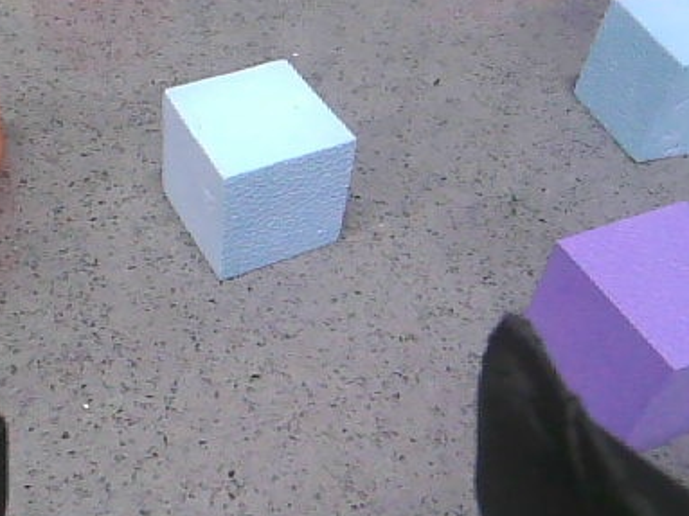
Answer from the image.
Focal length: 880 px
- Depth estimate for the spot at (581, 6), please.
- Roughly 55.3 cm.
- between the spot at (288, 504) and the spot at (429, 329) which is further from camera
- The spot at (429, 329).
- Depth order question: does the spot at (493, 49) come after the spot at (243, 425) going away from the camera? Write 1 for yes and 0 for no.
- 1
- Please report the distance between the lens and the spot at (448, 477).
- Roughly 31.8 cm.
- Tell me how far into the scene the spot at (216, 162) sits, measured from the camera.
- Roughly 32.9 cm.
